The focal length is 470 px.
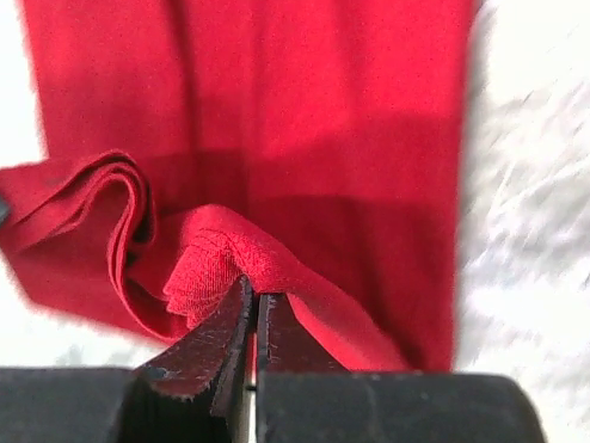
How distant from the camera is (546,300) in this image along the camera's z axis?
0.636 feet

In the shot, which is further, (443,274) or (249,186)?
(249,186)

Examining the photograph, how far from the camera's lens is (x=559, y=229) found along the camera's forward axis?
0.185m

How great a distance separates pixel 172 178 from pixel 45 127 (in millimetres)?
110

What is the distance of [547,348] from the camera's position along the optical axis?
0.651 ft

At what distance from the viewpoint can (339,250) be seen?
22.0 centimetres

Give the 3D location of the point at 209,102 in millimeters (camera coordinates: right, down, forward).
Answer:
(-43, -60, 234)

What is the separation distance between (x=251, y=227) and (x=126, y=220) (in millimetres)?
63

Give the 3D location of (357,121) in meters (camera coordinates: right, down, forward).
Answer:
(0.027, -0.043, 0.203)

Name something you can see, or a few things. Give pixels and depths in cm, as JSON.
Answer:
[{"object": "folded hem", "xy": [208, 263], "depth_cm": 16.0}]

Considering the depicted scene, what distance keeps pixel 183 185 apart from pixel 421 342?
0.457ft

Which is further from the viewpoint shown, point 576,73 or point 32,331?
point 32,331

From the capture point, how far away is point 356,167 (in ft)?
0.681

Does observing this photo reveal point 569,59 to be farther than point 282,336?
Yes

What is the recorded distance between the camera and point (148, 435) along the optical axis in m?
0.039

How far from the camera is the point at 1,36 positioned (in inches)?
11.50

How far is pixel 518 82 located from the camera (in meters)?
0.177

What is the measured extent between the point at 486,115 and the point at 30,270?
217 mm
